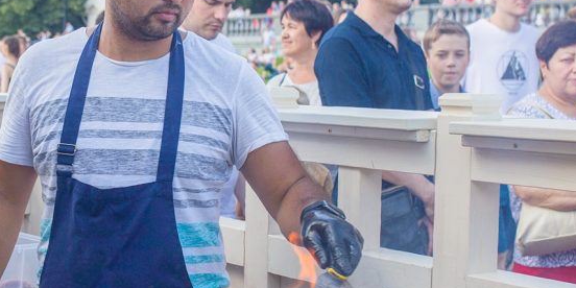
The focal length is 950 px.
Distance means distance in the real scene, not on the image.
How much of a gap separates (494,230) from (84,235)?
117 cm

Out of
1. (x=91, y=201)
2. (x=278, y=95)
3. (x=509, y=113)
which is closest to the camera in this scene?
(x=91, y=201)

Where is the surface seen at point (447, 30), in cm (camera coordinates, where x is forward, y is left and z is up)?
(563, -93, 66)

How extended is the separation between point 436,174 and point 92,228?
1019mm

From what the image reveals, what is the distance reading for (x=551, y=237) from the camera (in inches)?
137

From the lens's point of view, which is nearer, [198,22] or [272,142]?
[272,142]

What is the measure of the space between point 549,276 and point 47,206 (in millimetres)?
1944

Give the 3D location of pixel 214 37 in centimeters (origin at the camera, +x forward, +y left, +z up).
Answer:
(479, 37, 54)

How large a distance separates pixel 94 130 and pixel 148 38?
0.96 ft

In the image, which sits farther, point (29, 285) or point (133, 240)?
point (29, 285)

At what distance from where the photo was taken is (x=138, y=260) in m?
2.51

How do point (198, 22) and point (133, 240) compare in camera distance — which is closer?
point (133, 240)

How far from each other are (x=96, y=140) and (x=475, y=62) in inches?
157

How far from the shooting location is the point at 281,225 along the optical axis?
2645 mm

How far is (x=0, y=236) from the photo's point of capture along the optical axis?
271 centimetres

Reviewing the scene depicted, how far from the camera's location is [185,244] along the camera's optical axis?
2562mm

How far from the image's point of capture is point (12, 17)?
145 feet

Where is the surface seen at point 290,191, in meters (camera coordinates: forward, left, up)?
(2.65, -0.01, -0.13)

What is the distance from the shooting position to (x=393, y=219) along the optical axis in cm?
356

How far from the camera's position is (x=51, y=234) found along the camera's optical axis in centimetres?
258

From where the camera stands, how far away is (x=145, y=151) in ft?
8.33

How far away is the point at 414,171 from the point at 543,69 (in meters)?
1.96

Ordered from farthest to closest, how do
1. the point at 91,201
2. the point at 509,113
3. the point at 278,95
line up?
the point at 509,113 → the point at 278,95 → the point at 91,201
